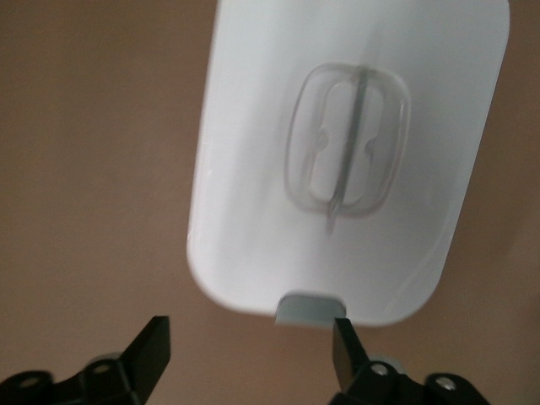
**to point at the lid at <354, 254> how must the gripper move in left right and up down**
83 millimeters right and 8 millimeters up, roughly.

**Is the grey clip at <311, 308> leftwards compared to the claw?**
No.

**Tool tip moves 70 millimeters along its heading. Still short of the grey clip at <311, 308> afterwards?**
Yes.

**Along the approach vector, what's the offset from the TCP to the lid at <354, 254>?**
129 millimeters ahead.

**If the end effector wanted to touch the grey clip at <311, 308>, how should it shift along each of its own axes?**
Shift 46 millimeters right, 42 millimeters down and 129 millimeters forward.

